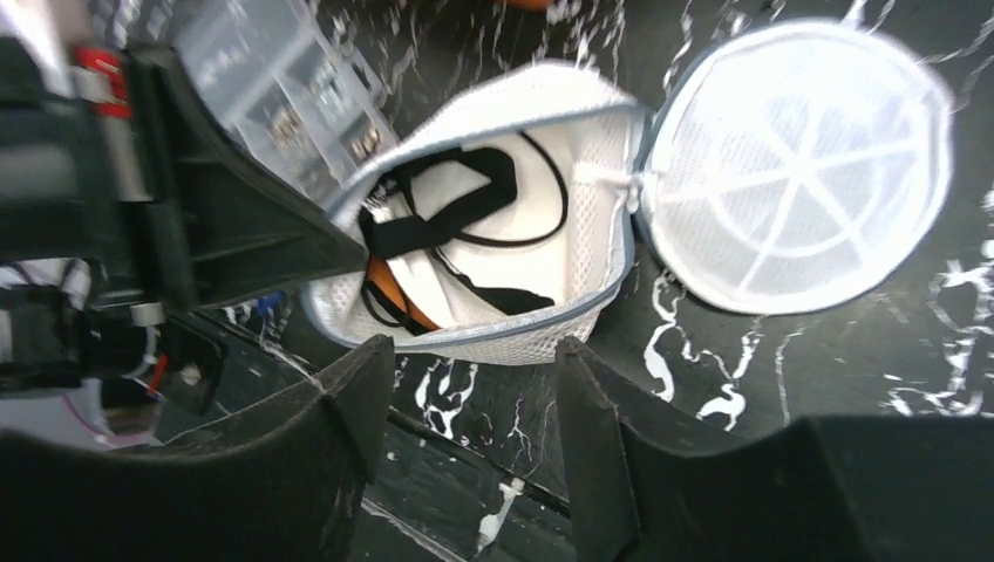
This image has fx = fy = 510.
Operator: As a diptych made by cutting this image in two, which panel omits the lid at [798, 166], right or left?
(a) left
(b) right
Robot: a
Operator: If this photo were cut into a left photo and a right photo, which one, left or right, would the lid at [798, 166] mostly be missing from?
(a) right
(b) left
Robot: b
